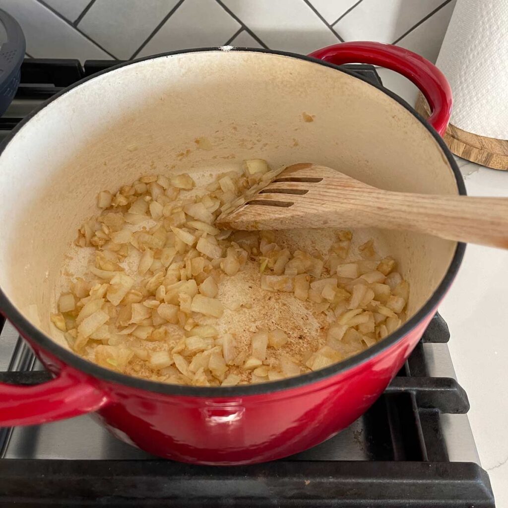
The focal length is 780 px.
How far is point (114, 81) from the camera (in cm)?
46.4
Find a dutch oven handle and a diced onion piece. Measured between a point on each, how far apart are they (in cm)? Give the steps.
Dutch oven handle: pixel (402, 66), depth ≈ 45.0 cm
Diced onion piece: pixel (112, 357), depth ≈ 44.4 cm
Gap across the image ≈ 23.5 cm
Depth gap = 45.0 − 44.4 = 0.6 cm
Total distance = √(gap across the image² + depth gap²) = √(23.5² + 0.6²) = 23.5 cm
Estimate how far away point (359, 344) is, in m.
0.459
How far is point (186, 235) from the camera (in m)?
0.511
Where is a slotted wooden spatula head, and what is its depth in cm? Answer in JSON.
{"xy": [295, 200], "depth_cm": 45.3}
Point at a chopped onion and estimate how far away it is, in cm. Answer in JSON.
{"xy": [259, 344], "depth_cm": 45.6}
